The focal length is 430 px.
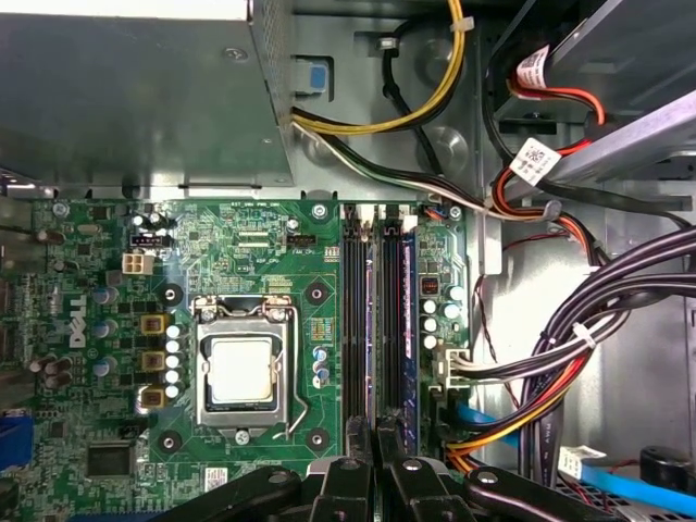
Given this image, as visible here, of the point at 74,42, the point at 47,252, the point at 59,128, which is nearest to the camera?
the point at 74,42

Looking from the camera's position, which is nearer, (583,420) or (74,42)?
(74,42)

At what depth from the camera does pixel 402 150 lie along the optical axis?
0.801 feet

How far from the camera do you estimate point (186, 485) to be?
0.716 feet

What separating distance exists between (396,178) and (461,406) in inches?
4.73

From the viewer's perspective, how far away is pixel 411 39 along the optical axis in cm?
24.8

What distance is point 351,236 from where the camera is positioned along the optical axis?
0.732 feet

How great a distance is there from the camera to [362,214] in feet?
0.725

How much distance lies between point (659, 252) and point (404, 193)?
0.121 meters

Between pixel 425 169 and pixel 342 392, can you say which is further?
pixel 425 169

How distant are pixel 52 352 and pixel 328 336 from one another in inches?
5.55

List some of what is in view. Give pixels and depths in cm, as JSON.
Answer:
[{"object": "green board", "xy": [251, 250], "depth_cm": 22.6}, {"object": "processor socket", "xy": [241, 369], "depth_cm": 21.7}, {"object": "blue label", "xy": [410, 327], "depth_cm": 20.9}]

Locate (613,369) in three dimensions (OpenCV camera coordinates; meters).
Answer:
(0.160, 0.061, 0.255)

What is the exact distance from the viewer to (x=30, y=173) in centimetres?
20.7

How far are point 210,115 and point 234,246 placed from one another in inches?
3.82

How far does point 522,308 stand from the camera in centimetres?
25.0

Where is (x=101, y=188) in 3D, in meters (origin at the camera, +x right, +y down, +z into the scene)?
(-0.133, -0.043, 0.232)

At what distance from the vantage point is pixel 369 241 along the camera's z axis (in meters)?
0.225
